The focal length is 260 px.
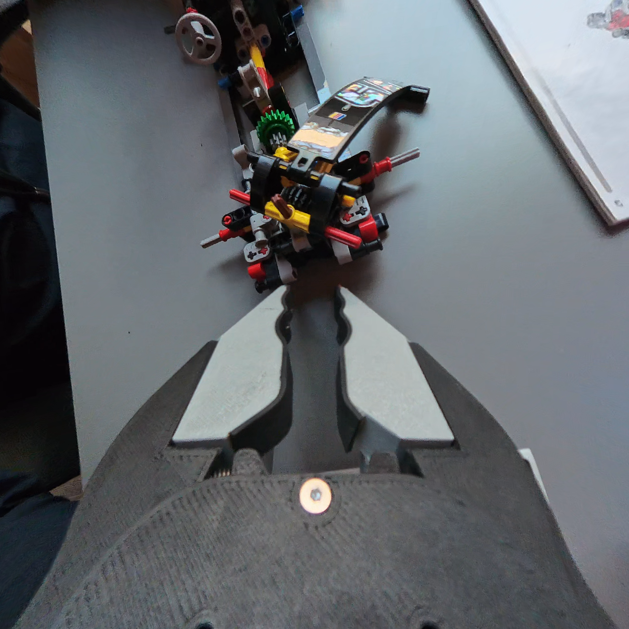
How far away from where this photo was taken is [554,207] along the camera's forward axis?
0.129 meters

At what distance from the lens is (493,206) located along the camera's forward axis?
137 mm

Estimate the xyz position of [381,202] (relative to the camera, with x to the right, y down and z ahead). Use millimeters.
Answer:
(39, -66, 154)

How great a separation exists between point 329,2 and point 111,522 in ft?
0.937

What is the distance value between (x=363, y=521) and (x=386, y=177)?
163 millimetres

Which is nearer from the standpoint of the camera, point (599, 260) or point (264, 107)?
point (599, 260)

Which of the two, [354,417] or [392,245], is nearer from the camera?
[354,417]

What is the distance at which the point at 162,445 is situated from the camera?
62 millimetres

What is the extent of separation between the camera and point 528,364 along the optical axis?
125 mm

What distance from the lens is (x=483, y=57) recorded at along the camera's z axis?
14.6cm

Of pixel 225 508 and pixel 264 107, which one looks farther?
pixel 264 107

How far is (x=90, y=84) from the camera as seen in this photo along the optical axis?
0.802 feet

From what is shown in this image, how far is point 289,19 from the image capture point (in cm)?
17.4

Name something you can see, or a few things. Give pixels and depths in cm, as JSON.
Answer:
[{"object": "curved panel", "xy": [357, 112], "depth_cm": 12.2}, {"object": "steering wheel", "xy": [198, 39], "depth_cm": 14.9}, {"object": "green gear", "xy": [272, 127], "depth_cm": 13.9}]

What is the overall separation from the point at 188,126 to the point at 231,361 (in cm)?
21.2

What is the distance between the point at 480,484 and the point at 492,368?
0.091 meters

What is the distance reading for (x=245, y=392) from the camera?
0.246 ft

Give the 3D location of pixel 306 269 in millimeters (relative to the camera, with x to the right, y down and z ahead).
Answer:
(-5, -28, 163)
